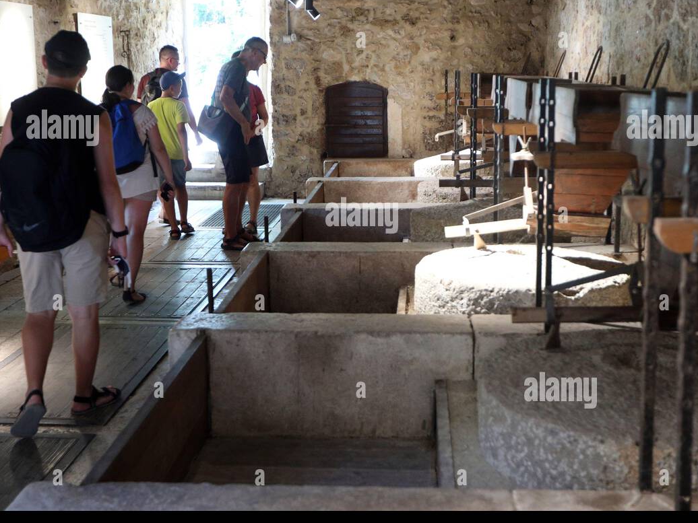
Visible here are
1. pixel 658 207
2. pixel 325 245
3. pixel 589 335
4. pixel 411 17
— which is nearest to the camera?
pixel 658 207

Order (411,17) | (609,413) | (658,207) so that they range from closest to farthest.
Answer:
(658,207) → (609,413) → (411,17)

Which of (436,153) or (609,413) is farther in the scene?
(436,153)

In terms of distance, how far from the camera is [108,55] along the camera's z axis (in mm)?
9870

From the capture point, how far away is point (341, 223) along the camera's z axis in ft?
21.8

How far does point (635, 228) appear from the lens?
5068 millimetres

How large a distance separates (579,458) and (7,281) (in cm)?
558

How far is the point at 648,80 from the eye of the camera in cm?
456

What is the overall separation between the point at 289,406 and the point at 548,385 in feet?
3.82

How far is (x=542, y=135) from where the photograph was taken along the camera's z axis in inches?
121

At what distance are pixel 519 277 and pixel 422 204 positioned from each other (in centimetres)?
271

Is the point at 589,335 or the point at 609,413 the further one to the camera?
the point at 589,335

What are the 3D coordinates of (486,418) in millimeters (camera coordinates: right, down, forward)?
(441, 502, 2657)

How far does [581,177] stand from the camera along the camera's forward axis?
337cm

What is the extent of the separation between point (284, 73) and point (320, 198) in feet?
14.5

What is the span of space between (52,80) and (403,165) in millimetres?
7393

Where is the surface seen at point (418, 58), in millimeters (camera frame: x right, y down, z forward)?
(974, -2842, 11531)

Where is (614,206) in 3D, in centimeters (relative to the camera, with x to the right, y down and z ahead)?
(140, -29, 434)

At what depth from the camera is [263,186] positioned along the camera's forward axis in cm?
1213

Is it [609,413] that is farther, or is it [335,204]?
[335,204]

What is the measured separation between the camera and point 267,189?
12.3 meters
